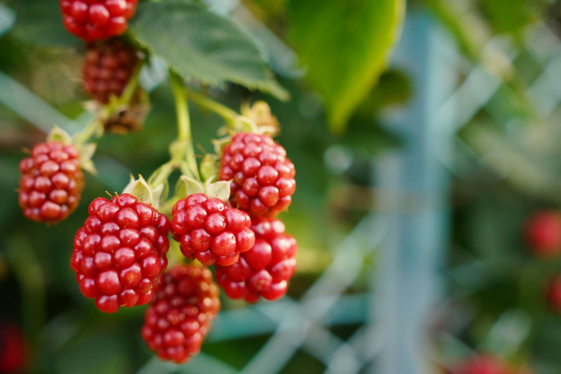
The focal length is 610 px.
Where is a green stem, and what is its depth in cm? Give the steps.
Position in the image: (184, 123)
Endpoints: (174, 73), (194, 177)
Size in the image = √((194 − 174)² + (177 − 73)²) = 106 px
Real size ≈ 2.3 cm
Depth = focal length × real size / size in the image = 610 × 2.3 / 106 = 13.2 cm
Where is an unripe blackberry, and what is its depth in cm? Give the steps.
Position in the image: (120, 252)
Endpoints: (106, 312), (133, 196)
Size in the image = √((133 − 106)² + (312 − 196)²) = 119 px
Real size ≈ 2.1 cm
Depth = focal length × real size / size in the image = 610 × 2.1 / 119 = 10.8 cm
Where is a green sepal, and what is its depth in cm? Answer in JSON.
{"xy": [146, 191], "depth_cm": 11.6}
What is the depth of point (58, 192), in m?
0.126
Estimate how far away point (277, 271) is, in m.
0.121
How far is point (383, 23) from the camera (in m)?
0.160
